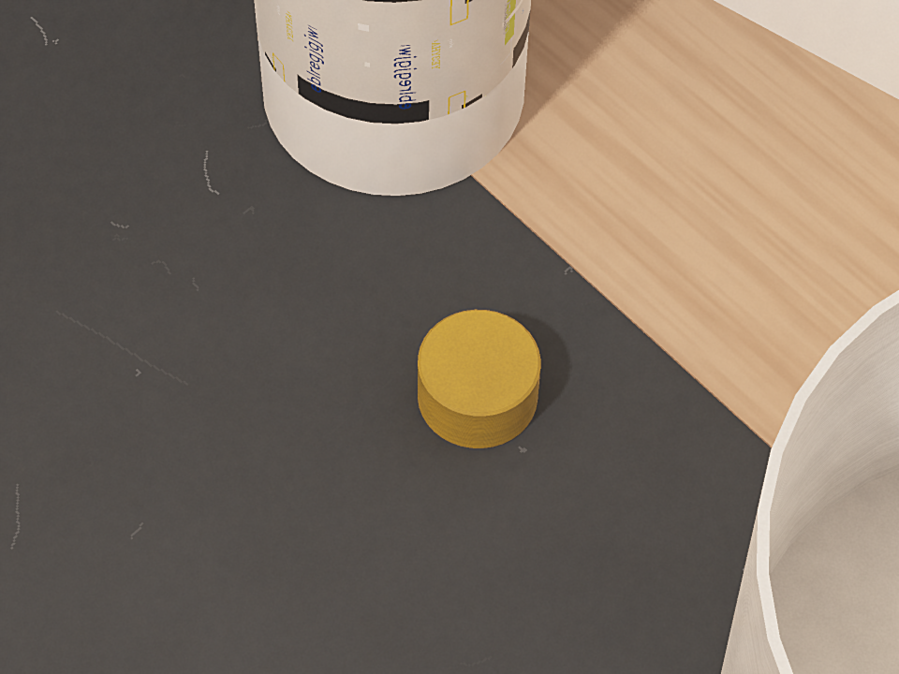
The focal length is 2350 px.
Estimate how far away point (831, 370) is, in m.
0.61
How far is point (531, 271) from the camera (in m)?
0.75
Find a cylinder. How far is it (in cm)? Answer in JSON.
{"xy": [478, 378], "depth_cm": 70.7}
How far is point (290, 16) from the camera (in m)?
0.70
